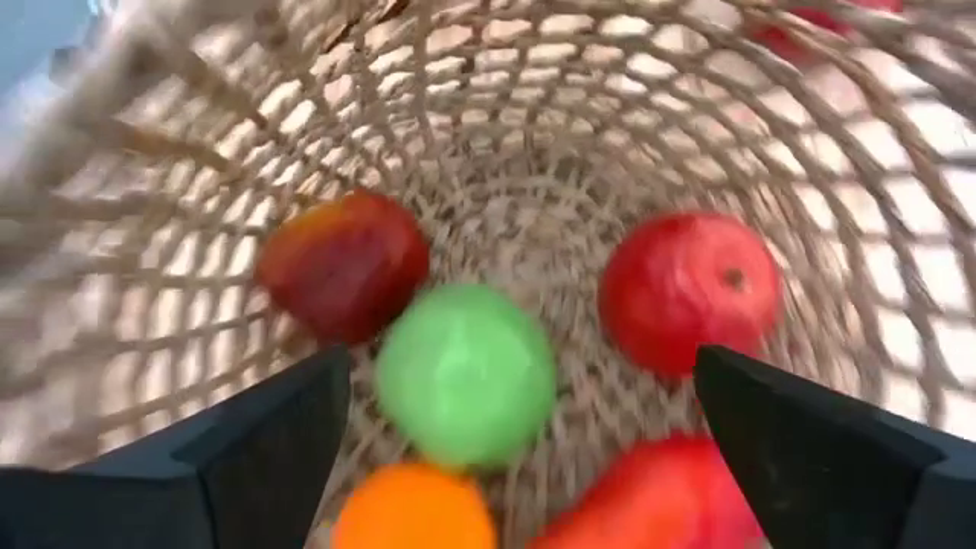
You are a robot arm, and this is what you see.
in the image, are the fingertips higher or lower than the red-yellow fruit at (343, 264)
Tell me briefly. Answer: In the image, the fingertips appear lower than the red-yellow fruit at (343, 264).
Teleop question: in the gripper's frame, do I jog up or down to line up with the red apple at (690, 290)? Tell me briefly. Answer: Shift down.
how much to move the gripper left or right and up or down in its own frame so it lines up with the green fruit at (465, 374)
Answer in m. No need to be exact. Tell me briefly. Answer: You'd move 0.02 m to the left and 0.05 m down.
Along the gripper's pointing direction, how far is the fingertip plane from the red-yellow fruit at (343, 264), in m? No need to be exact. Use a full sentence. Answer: Moving straight along its axis, the tool tip reaches the level of the red-yellow fruit at (343, 264) after 0.13 m.
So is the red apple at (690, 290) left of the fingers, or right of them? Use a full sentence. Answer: The side of the gripper that the red apple at (690, 290) is on is the right.
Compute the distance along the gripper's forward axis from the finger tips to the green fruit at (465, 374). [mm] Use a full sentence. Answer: For the fingertips to be even with the green fruit at (465, 374), the arm must advance 78 mm.
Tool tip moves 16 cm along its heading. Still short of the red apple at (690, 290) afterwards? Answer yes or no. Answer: No
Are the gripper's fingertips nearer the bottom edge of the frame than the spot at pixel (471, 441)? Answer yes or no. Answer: No.
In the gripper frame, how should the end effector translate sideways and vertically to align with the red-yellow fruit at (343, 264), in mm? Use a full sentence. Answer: Move the gripper 78 mm to the left and 22 mm down.
